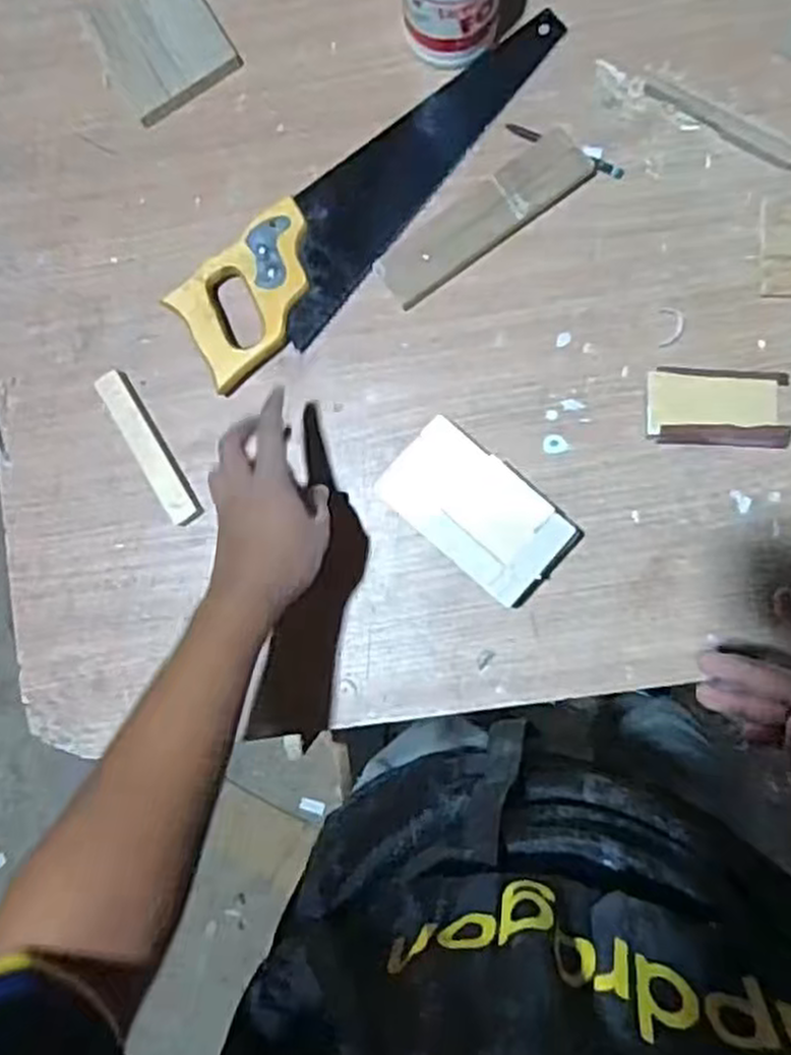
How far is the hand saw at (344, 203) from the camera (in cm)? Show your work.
Endpoints: (196, 349), (565, 30)
Actual size: about 40.1 cm
Size in pixels = sqrt((565 - 196)^2 + (349 - 30)^2) = 488 px
Focal length: about 800 px
Depth = focal length * actual size / size in pixels = 800 * 40.1 / 488 = 65.7 cm
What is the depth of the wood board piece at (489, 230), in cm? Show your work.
Endpoints: (387, 290), (579, 148)
Actual size: about 19.6 cm
Size in pixels = sqrt((579 - 387)^2 + (290 - 148)^2) = 239 px
Depth = focal length * actual size / size in pixels = 800 * 19.6 / 239 = 65.6 cm
